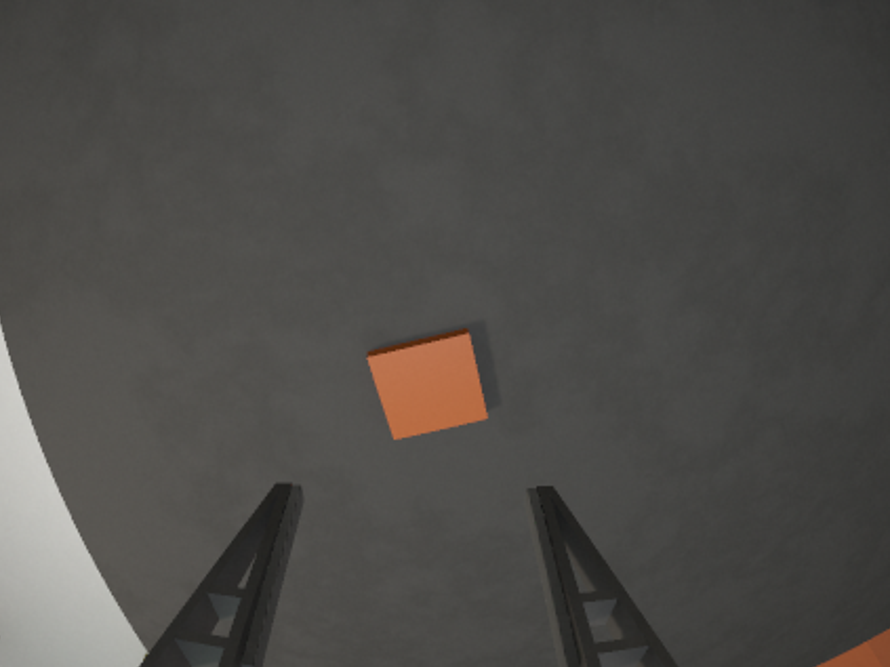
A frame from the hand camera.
the tile at pixel 428,383 forward distance from tips along the gripper's pointing direction (centimeters)	16
